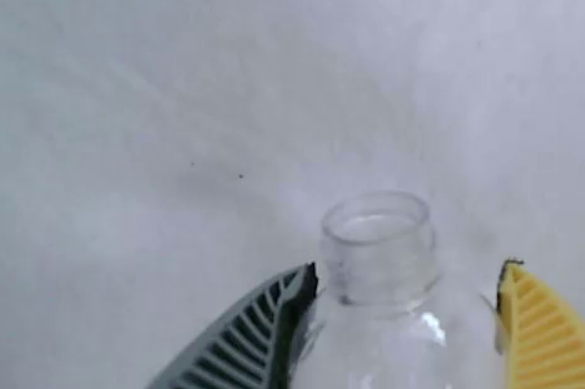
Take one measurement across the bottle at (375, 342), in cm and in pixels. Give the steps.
True span ~ 4.0 cm
Edges: (295, 342), (505, 342)
Span in the image = 505 - 295 = 210 px
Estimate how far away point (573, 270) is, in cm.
15.1
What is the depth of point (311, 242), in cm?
14.8
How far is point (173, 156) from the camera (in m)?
0.14
